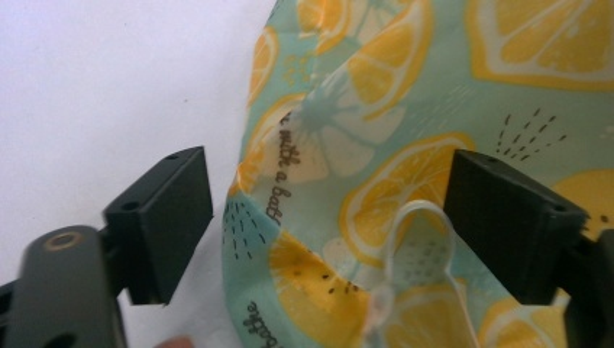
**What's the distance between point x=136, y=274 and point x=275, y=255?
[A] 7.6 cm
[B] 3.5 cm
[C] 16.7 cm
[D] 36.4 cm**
B

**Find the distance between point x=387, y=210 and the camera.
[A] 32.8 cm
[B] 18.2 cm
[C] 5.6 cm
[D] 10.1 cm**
D

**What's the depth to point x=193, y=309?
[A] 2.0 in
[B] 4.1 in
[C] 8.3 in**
B

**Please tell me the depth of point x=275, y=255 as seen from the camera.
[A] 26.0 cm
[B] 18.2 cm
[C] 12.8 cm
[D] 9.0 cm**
D

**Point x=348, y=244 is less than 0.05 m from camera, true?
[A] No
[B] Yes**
A

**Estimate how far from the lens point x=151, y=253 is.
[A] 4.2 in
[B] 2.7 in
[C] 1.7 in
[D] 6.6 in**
B

